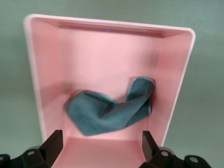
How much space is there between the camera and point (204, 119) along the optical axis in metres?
0.376

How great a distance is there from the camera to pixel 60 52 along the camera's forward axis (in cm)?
29.6

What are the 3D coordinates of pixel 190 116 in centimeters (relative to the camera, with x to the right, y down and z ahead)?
(21.4, 8.9, 37.2)

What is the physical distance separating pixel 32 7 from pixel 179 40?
11.24 inches

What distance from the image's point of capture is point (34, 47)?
0.660 feet

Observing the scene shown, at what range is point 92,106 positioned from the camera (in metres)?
0.318

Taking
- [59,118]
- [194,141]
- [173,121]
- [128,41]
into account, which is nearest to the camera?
[128,41]

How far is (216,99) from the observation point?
0.352m

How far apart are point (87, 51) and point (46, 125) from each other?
0.173m

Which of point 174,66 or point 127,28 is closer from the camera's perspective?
point 174,66

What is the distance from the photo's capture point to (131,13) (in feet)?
0.890

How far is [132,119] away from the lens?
34.5 cm

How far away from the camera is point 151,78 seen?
0.328 meters

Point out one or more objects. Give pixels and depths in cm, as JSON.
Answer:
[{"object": "cloth", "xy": [112, 112], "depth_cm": 31.7}, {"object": "bin floor", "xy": [105, 59], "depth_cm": 30.7}]

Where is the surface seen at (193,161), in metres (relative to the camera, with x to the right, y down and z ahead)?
(0.057, 0.054, 0.094)

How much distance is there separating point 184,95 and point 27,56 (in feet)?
1.278

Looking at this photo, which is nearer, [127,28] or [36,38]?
[36,38]

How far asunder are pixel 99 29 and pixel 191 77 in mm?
245
